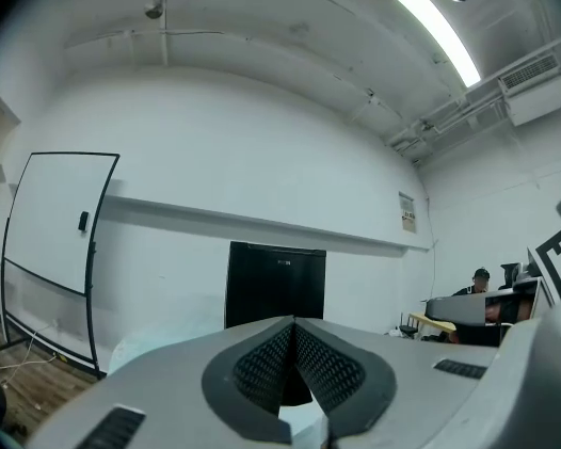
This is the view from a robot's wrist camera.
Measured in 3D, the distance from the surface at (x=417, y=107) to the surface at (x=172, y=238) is two hundred ninety-eight centimetres.
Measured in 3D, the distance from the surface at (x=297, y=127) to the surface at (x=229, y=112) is sixty-four centimetres.
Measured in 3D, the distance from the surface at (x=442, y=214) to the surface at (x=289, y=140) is two hundred fifty-six centimetres.
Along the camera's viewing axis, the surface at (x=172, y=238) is one hundred five centimetres out.
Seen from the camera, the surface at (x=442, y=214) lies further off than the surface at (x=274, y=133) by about forty-seven centimetres.
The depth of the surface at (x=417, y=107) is one hundred thirty-eight centimetres.
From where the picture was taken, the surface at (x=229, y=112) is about one hundred twenty-six centimetres away.
